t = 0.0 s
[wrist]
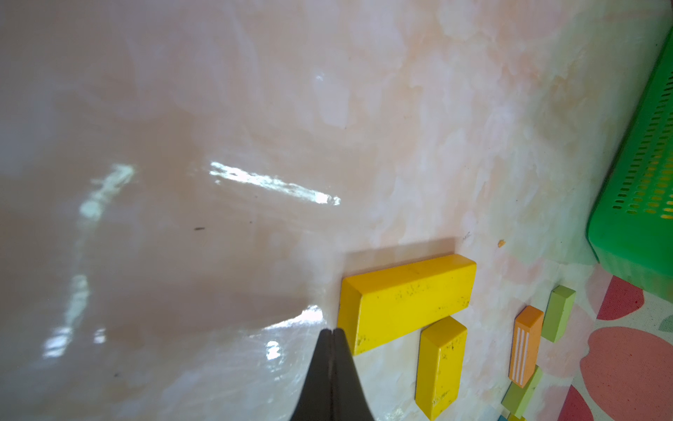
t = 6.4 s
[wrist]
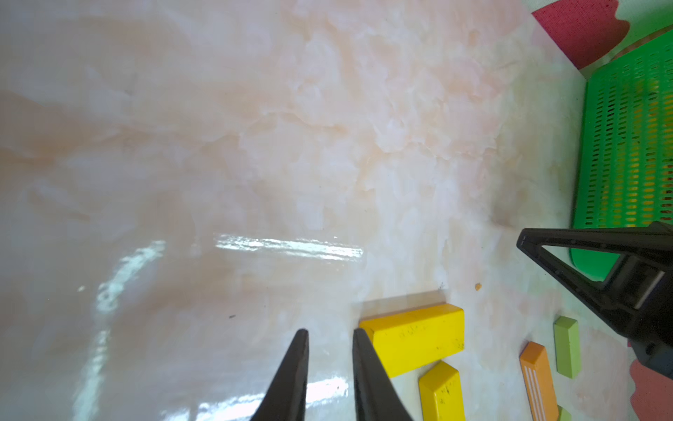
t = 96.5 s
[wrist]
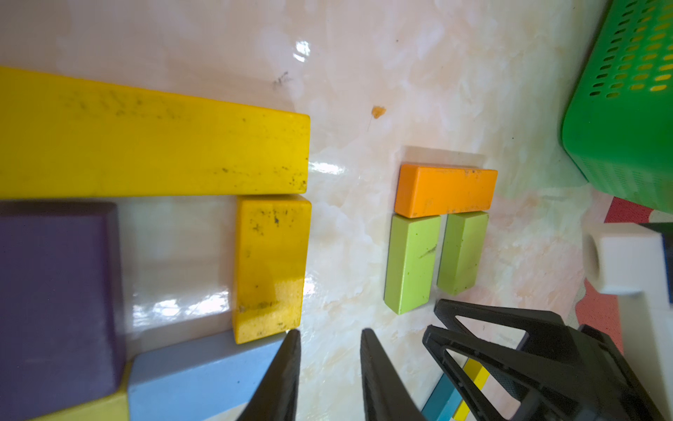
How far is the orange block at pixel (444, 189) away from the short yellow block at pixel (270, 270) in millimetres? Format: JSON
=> {"value_mm": 112}
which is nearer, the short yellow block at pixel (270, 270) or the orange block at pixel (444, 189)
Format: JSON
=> {"value": "short yellow block"}
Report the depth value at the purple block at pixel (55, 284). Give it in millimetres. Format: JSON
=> {"value_mm": 67}
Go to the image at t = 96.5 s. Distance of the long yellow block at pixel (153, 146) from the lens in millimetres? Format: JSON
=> {"value_mm": 70}
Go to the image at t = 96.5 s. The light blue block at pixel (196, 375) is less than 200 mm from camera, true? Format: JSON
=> {"value": true}
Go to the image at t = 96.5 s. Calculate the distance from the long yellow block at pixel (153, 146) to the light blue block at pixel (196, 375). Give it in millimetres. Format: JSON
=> {"value_mm": 84}
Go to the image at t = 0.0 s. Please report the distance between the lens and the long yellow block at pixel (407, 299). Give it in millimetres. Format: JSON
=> {"value_mm": 115}
